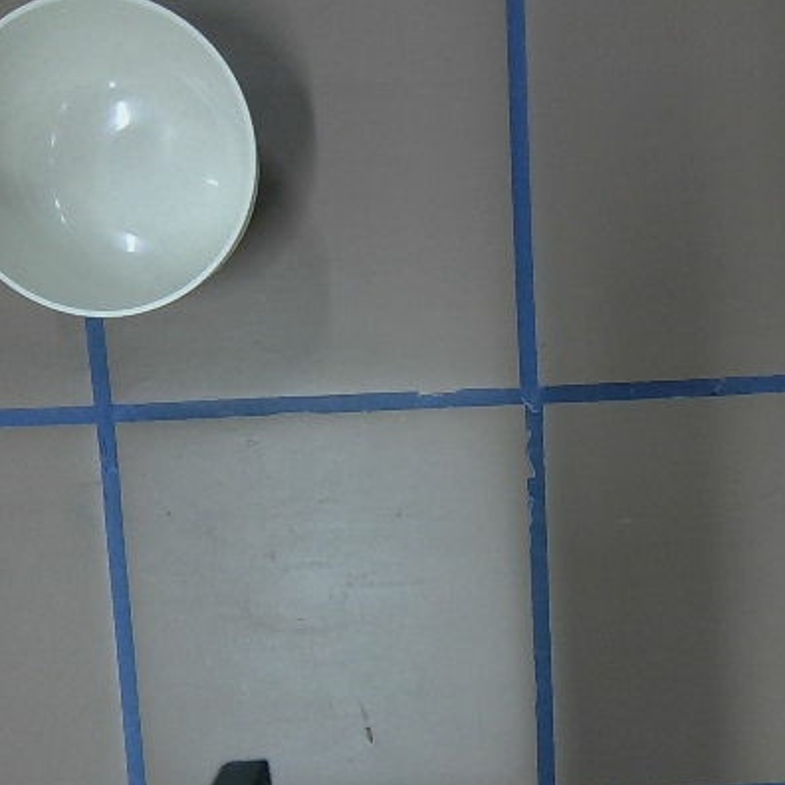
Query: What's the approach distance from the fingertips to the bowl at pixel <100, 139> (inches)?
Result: 11.4
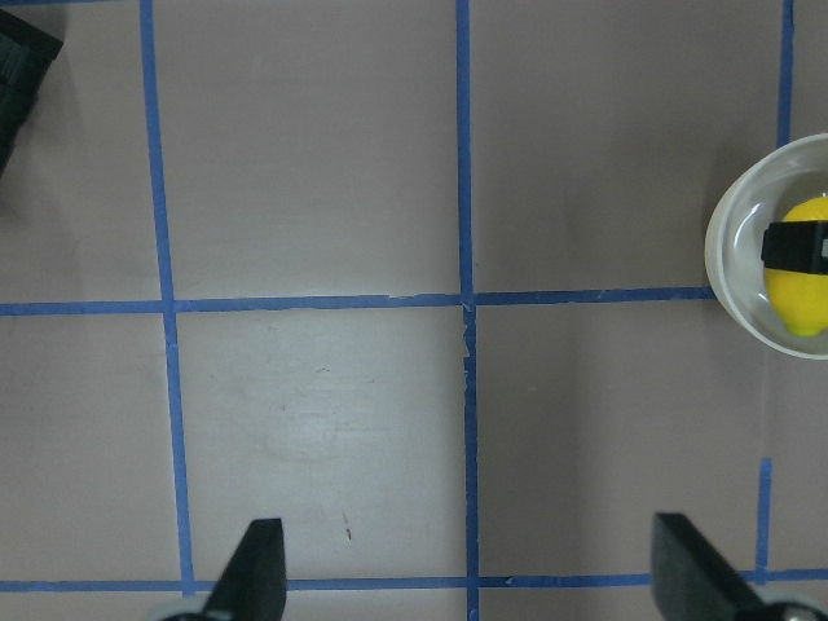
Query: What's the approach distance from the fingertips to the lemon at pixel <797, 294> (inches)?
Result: 10.6
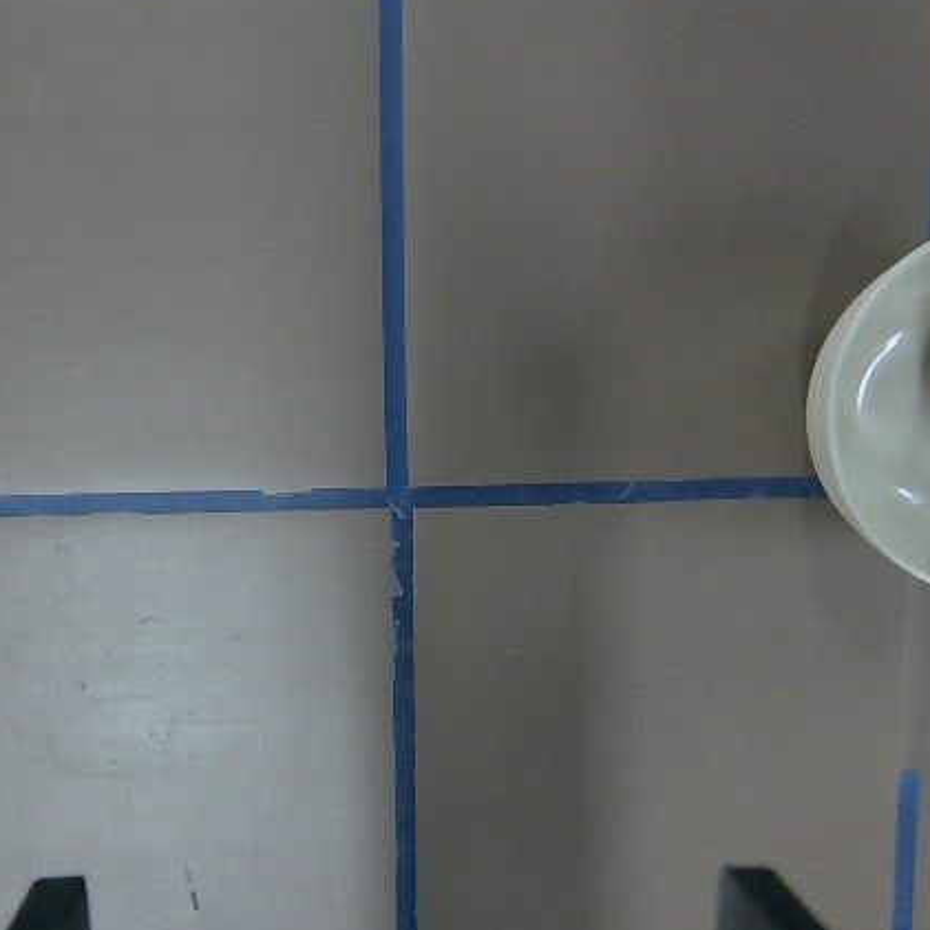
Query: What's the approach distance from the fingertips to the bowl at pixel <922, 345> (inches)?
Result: 12.5
